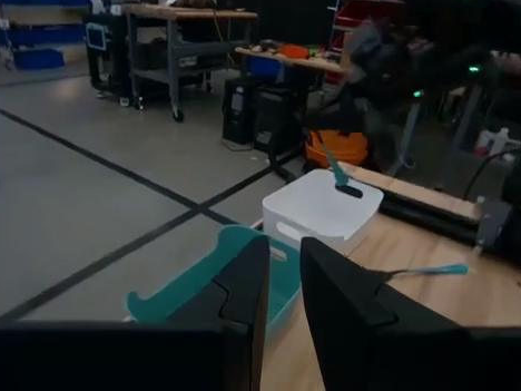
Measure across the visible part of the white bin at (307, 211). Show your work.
Actual span ≈ 15.8 cm
Edge pixels: (271, 194), (364, 229)
Span in the image = √((364 − 271)² + (229 − 194)²) = 99 px
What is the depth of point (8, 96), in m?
3.945
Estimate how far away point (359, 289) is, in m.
0.071
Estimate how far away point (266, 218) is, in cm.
56.1
